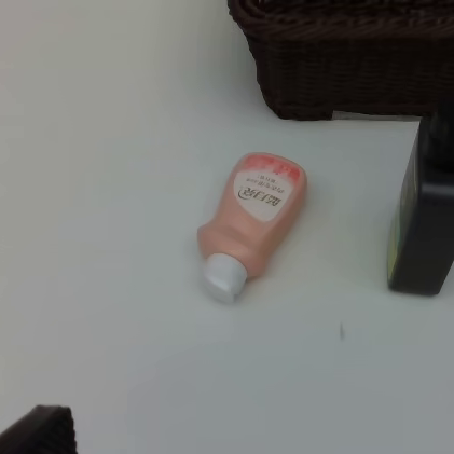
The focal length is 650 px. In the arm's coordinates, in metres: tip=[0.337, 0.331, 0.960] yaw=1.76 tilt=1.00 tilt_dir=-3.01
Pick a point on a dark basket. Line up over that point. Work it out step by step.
Dark basket: at (357, 56)
Where the gripper would land: below the image
Error right in the image ~ 0.076 m
Error up in the image ~ 0.339 m
Image right, in the arm's axes = (cos(yaw), sin(yaw)) = (cos(1.76), sin(1.76)) = (-0.188, 0.982)
Image up, in the arm's axes = (-sin(yaw), cos(yaw)) = (-0.982, -0.188)
Move = error right * image right + error up * image up = 0.076 * (-0.188, 0.982) + 0.339 * (-0.982, -0.188) = (-0.347, 0.011) m
New position = tip + move = (0.337, 0.331) + (-0.347, 0.011) = (-0.010, 0.342) m
Distance to move = sqrt((-0.347)**2 + 0.011**2) = 0.347 m
Lined up before the move (within 0.02 m)? 0.347 >= 0.02, so no
